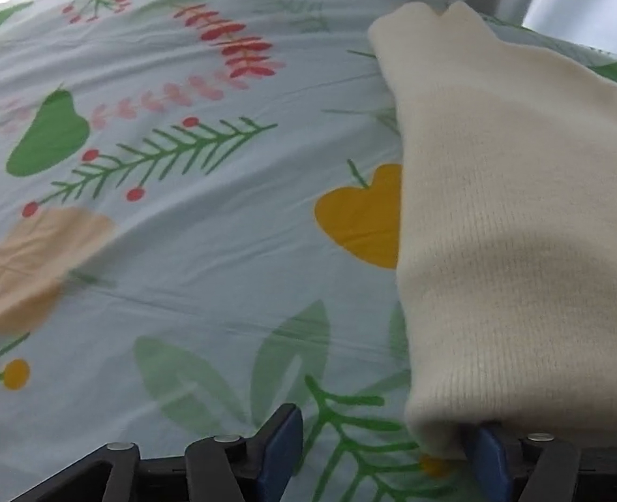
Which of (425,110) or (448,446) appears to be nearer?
(448,446)

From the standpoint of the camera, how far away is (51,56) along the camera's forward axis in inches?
13.17

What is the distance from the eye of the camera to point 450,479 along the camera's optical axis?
0.14m

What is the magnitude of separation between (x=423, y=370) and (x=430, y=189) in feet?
0.22

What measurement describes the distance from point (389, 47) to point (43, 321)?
0.793ft

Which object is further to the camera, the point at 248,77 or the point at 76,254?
the point at 248,77

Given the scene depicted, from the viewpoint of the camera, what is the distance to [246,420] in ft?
0.53

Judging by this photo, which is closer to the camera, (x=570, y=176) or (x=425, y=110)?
(x=570, y=176)

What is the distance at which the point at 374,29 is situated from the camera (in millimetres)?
311

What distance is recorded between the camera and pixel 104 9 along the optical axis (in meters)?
0.38

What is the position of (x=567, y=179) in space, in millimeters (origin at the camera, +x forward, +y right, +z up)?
(165, 96, 29)

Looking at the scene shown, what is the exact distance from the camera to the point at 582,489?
7.8 cm

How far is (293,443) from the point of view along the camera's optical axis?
12.2 centimetres

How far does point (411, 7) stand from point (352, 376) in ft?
0.85

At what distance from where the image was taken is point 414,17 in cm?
29.5

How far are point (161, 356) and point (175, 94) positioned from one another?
0.18 meters

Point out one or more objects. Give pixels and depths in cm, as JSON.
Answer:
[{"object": "cream knit garment", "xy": [572, 232], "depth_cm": 14.4}, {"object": "floral bedsheet", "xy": [149, 232], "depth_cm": 21.6}]

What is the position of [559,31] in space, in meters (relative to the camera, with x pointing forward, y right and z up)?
(0.405, 0.239, 0.227)
